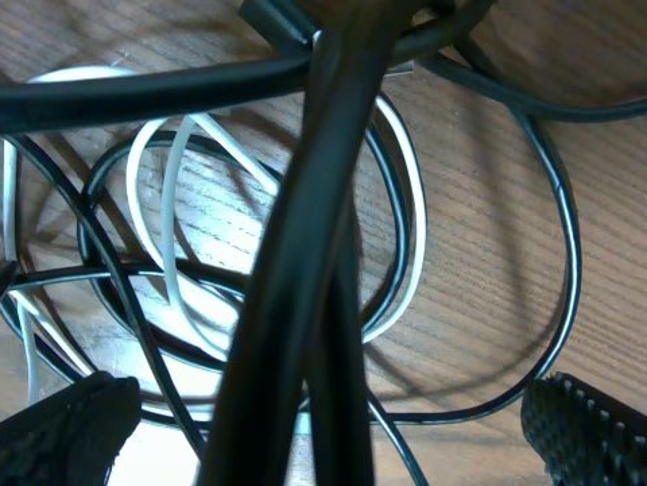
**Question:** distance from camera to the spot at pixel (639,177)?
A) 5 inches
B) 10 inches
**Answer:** A) 5 inches

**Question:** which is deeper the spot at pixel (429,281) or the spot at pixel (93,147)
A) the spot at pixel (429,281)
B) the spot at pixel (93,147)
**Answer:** A) the spot at pixel (429,281)

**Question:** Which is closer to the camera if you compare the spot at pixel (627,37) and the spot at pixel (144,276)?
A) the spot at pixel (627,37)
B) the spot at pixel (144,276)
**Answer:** A) the spot at pixel (627,37)

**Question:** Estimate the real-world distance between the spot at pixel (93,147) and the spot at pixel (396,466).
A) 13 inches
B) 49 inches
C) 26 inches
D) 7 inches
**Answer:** D) 7 inches

